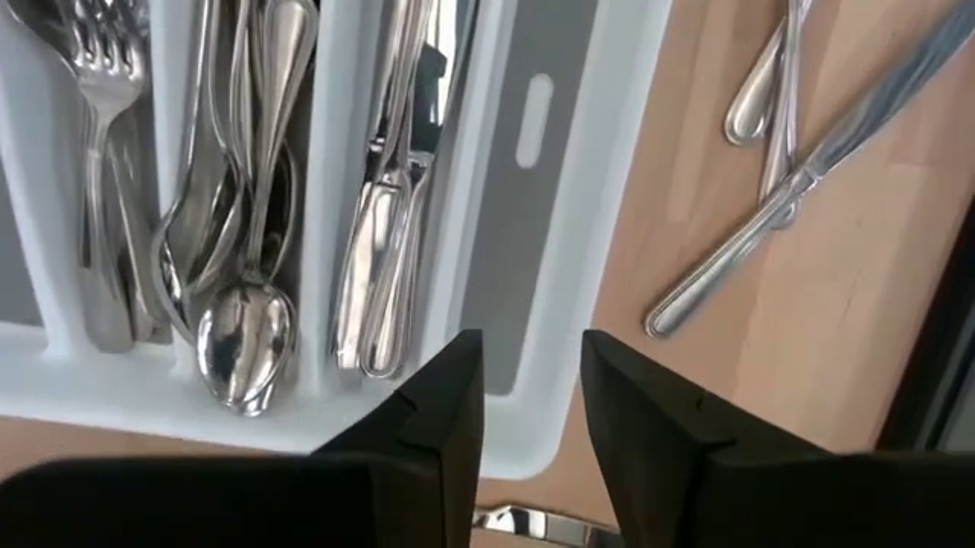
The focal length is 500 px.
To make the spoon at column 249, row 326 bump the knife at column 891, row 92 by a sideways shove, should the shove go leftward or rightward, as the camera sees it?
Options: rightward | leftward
rightward
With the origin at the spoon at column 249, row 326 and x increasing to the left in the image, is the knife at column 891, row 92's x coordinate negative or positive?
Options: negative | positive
negative
